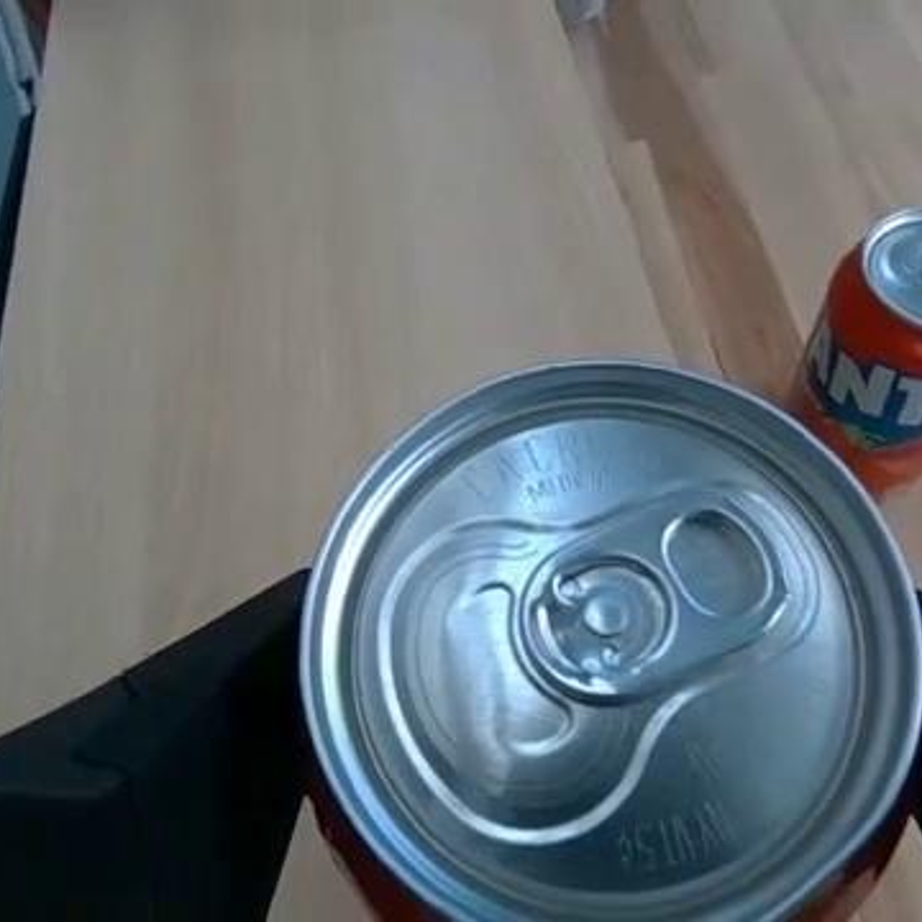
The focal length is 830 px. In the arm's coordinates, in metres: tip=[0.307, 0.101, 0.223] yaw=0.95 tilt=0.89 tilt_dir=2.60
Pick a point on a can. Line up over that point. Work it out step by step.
Can: pixel (615, 641)
Spot straight below the gripper: (612, 602)
Offset right in the image ~ 0.000 m
Offset up in the image ~ -0.014 m
Image right, in the arm's axes = (cos(yaw), sin(yaw)) = (cos(0.95), sin(0.95)) = (0.582, 0.813)
Image up, in the arm's axes = (-sin(yaw), cos(yaw)) = (-0.813, 0.582)
Move = offset right * image right + offset up * image up = 0.000 * (0.582, 0.813) + (-0.014) * (-0.813, 0.582) = (0.011, -0.008) m
Goal = tip + move = (0.307, 0.101) + (0.011, -0.008) = (0.318, 0.093) m
Distance to move = sqrt(0.011**2 + (-0.008)**2) = 0.014 m
Lined up already (within 0.02 m)? 0.014 < 0.02, so yes
